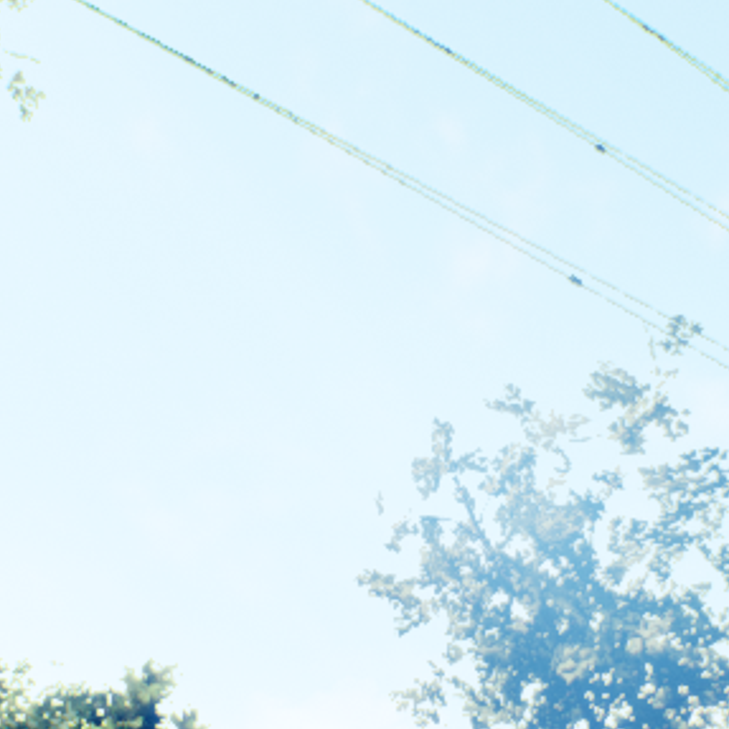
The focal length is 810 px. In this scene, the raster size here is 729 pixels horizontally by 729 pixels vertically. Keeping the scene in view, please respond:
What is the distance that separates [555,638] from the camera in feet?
80.0

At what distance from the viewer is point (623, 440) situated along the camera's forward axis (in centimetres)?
2199

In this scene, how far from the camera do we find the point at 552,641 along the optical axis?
957 inches

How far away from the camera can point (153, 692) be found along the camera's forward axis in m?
62.4
